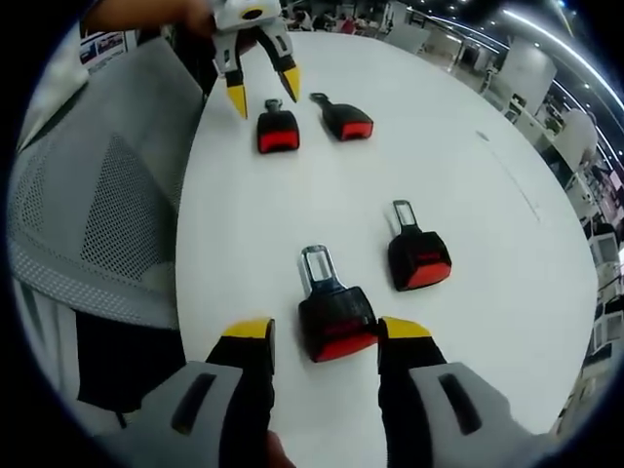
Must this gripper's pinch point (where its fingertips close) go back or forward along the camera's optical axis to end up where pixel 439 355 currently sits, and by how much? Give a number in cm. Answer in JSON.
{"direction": "back", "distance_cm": 6.2}

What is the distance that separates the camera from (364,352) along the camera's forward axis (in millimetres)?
145

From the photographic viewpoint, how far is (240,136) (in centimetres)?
26.5

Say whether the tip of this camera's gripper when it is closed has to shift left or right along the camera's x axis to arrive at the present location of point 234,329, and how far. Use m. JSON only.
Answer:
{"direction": "left", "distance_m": 0.045}

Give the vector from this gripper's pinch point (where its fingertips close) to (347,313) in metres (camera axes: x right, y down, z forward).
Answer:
(0.015, -0.010, 0.003)

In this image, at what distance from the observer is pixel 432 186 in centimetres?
25.1

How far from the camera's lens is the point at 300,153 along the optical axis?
0.25m

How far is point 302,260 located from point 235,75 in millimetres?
235

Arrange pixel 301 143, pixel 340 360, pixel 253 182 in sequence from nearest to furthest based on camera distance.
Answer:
pixel 340 360 < pixel 253 182 < pixel 301 143

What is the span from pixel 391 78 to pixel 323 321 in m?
0.65

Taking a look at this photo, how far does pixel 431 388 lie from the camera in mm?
45

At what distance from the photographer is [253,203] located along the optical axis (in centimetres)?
20.7

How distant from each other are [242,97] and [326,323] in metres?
0.26

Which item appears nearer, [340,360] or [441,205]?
[340,360]

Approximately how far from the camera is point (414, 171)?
0.860ft

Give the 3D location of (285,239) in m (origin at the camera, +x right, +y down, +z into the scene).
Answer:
(-0.030, 0.005, 0.190)

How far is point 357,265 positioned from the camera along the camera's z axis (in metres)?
0.18

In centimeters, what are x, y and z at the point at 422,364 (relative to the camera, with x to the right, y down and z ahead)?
(4.0, 5.0, 6.1)

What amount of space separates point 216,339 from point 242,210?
12.8 cm

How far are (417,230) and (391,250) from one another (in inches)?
1.42

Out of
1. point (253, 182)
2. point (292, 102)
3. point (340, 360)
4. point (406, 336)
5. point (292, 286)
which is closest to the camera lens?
point (406, 336)

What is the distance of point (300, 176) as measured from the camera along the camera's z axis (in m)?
0.23

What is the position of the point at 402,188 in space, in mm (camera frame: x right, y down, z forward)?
(105, -57, 240)

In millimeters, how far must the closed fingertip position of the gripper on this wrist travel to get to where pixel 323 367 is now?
43

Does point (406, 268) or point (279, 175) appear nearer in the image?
point (406, 268)

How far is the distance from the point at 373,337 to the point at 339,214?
4.89 inches

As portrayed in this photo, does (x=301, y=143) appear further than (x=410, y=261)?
Yes
